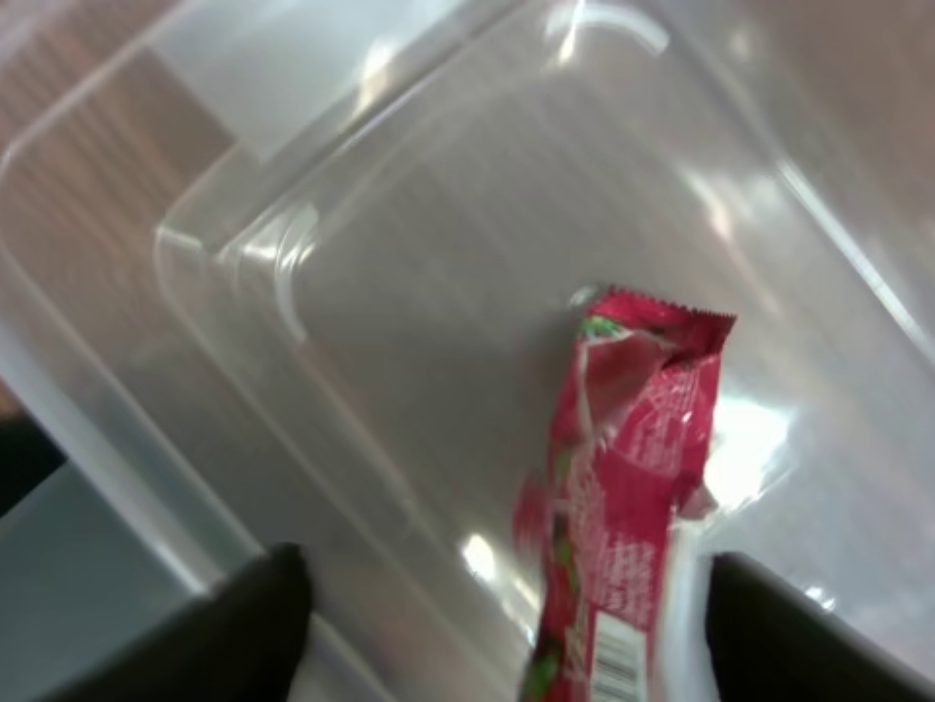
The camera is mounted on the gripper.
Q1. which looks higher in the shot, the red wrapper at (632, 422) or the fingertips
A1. The red wrapper at (632, 422) is higher in the shot.

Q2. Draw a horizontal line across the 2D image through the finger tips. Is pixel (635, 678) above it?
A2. No.

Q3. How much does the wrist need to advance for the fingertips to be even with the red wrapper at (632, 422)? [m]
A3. Roughly 0.056 m ahead of the tips.

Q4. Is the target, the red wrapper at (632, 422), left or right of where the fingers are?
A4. Confirmed: right.

